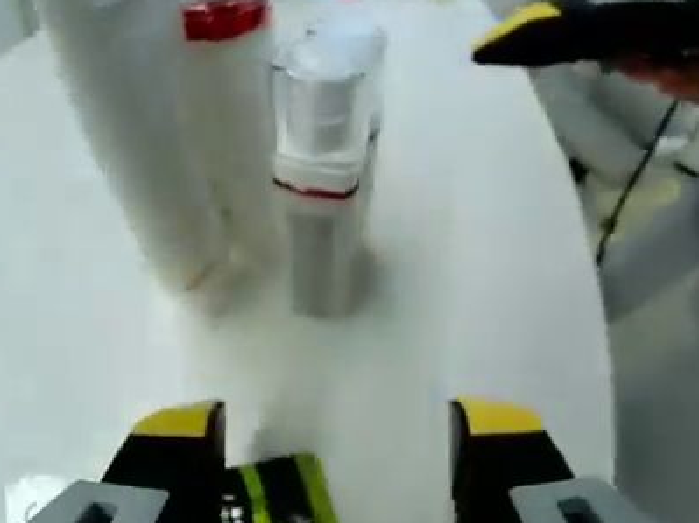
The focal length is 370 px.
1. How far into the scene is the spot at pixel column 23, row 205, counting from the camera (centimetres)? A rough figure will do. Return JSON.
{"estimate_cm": 20}
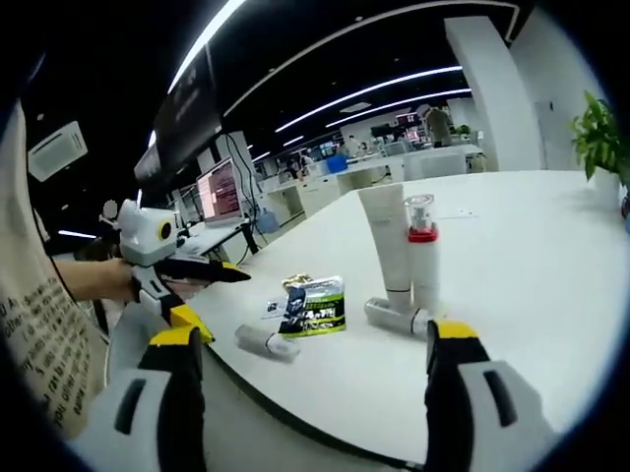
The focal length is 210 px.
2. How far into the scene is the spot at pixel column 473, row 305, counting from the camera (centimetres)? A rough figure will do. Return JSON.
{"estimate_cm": 22}
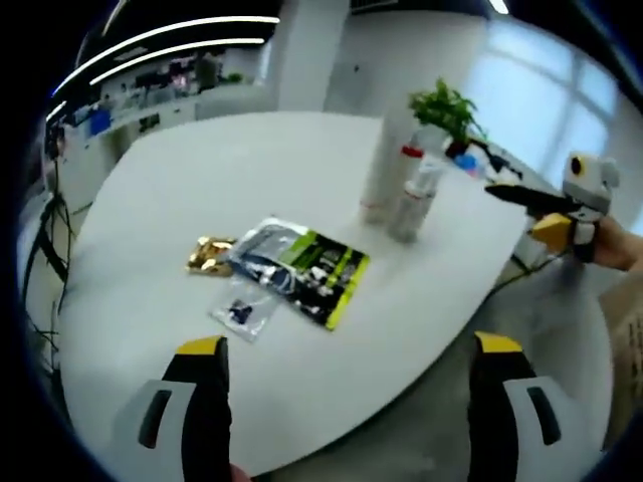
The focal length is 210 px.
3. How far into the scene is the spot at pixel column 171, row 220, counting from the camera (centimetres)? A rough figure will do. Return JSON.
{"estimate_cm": 25}
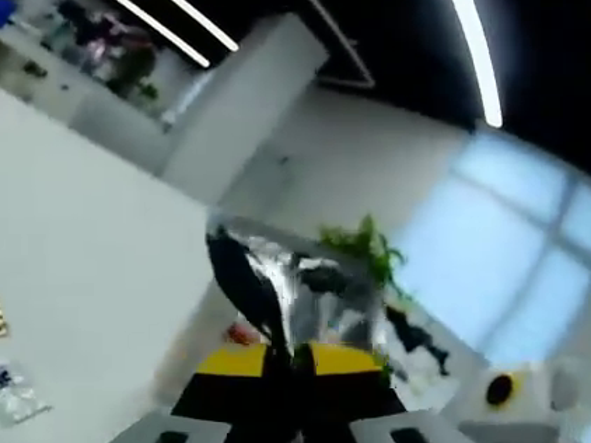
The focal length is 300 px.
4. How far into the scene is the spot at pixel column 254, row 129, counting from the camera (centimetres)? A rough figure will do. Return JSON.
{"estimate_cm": 290}
